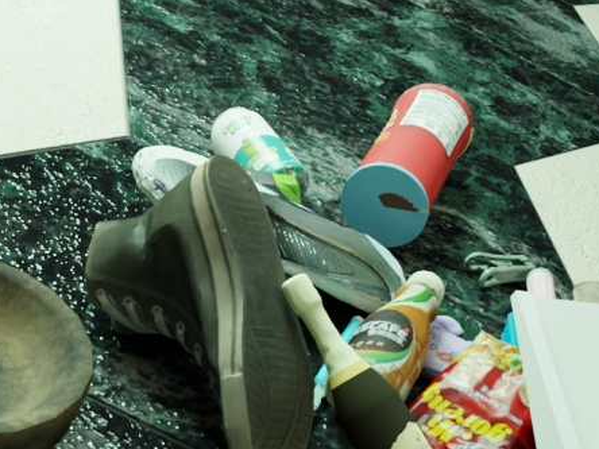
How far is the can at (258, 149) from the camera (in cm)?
110.6
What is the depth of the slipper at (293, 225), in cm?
99.8
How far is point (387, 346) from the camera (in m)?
0.93
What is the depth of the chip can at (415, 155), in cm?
119.6
